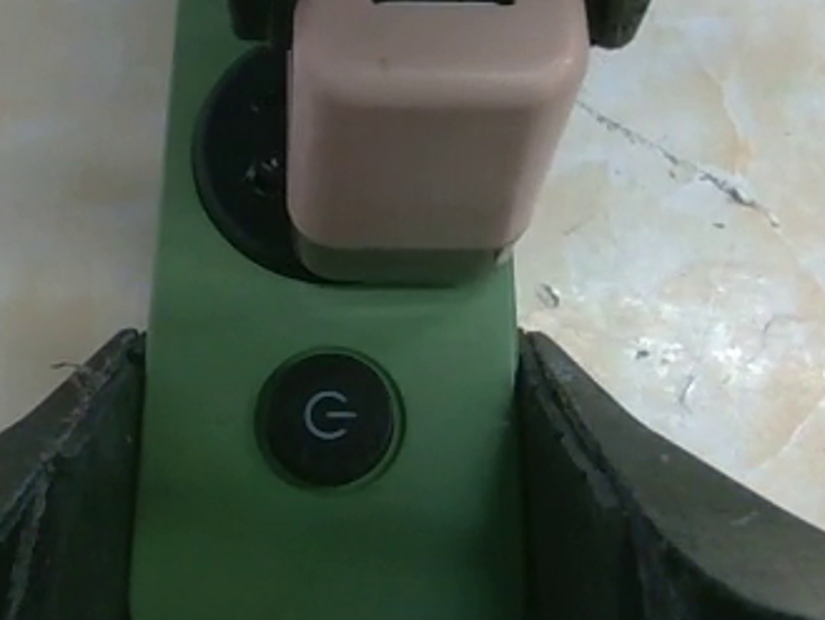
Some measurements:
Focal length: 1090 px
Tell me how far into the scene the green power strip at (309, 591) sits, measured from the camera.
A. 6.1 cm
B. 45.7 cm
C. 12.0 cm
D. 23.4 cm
C
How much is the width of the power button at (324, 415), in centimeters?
1.6 cm
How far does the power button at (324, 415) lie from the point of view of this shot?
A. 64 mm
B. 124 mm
B
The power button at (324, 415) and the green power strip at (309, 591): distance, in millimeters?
19 mm
